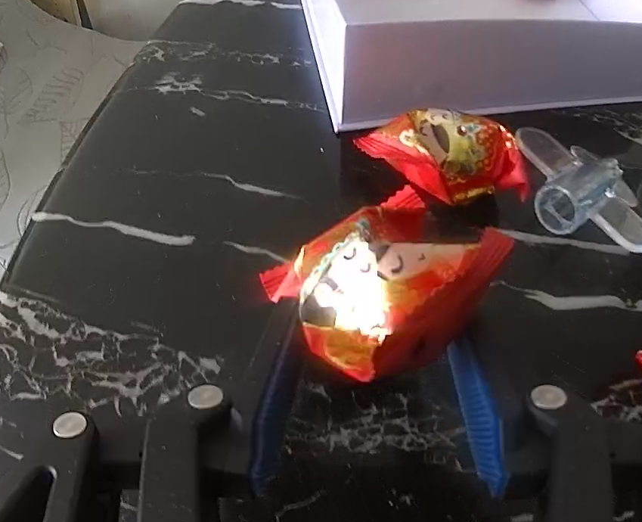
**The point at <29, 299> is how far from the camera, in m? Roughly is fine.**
0.17 metres.

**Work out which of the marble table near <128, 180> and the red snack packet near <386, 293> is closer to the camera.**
The red snack packet.

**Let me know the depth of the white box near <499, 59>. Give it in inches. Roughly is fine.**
7 inches.

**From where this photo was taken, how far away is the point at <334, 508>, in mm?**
138 millimetres.

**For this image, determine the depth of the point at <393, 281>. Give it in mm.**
94 millimetres.

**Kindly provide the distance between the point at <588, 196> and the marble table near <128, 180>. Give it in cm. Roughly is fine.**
20 centimetres.

